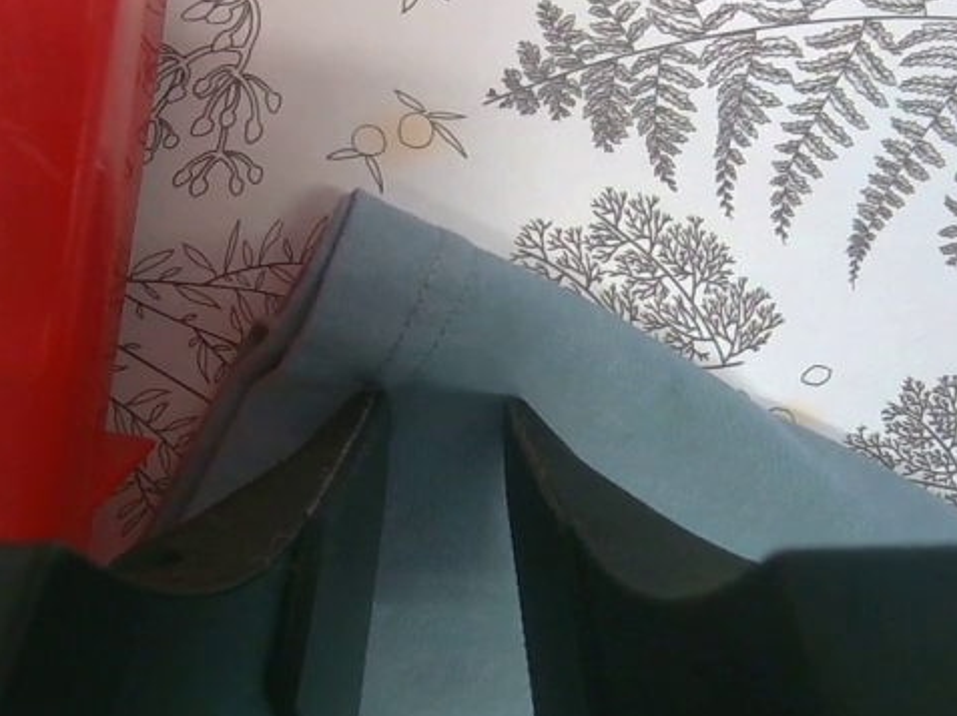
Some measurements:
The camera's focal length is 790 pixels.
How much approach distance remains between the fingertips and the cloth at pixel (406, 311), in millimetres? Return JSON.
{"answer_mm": 10}
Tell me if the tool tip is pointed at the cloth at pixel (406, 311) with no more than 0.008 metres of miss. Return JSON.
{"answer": false}
